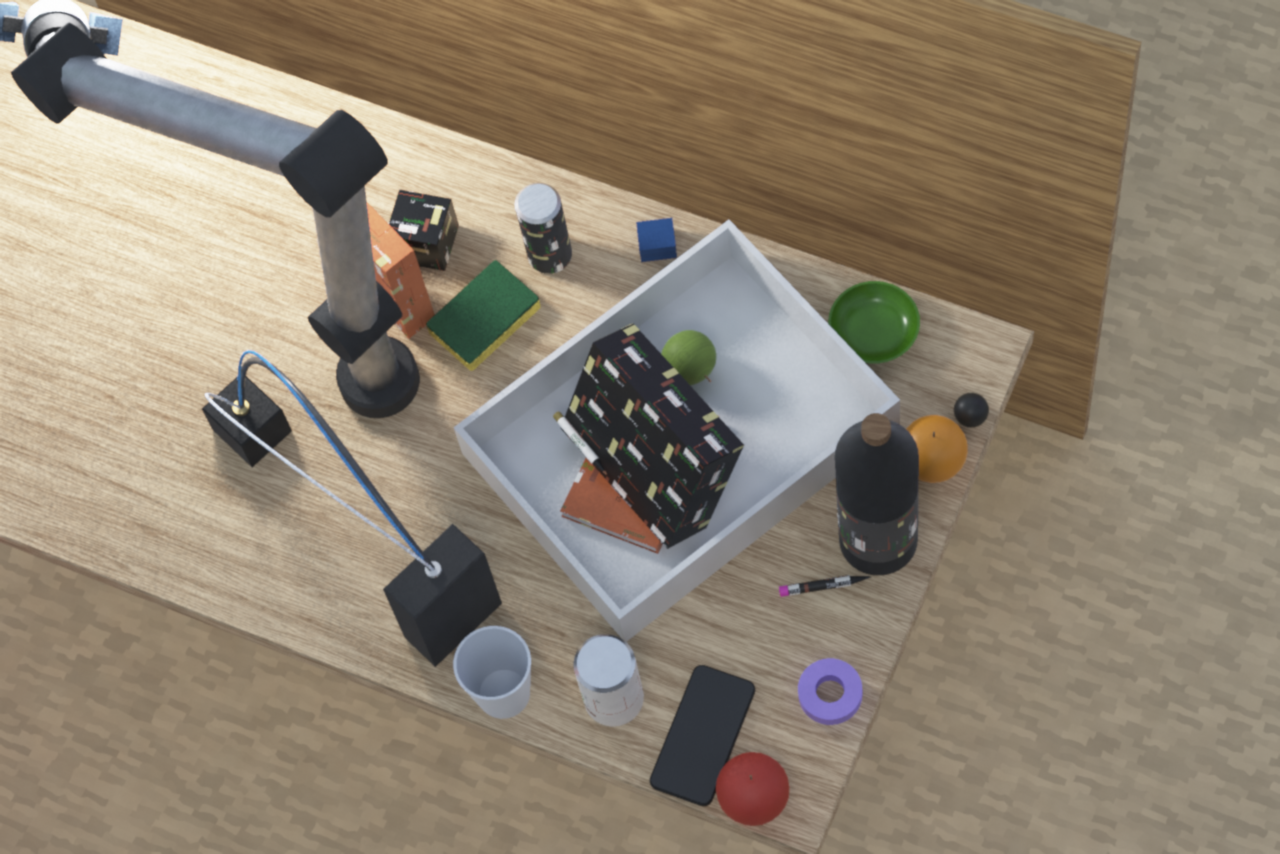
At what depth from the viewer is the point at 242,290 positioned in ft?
11.57

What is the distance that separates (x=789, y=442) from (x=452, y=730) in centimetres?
103.4

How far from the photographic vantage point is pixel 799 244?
13.592 ft

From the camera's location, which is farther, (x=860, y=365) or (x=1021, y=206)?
(x=1021, y=206)

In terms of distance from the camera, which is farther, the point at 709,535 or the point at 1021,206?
the point at 1021,206

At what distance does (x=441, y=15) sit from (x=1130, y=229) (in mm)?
1139

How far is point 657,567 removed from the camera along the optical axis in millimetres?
3340

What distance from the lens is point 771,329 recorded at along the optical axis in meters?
3.45

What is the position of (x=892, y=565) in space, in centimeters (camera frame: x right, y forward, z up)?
(27.9, 329.6, -15.3)

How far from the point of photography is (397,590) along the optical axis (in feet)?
10.45

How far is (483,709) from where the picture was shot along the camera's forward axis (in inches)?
128.56

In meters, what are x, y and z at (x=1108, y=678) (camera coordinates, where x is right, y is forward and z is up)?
(0.656, 4.183, -0.352)

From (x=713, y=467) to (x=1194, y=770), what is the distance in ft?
3.95

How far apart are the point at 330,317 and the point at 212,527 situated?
1.020 ft

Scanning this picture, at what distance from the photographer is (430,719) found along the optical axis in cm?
424.0

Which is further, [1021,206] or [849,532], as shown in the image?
[1021,206]

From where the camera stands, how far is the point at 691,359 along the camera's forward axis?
337.4cm
